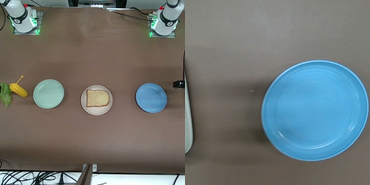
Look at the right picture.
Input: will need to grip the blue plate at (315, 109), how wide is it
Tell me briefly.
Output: Close to 7.8 inches.
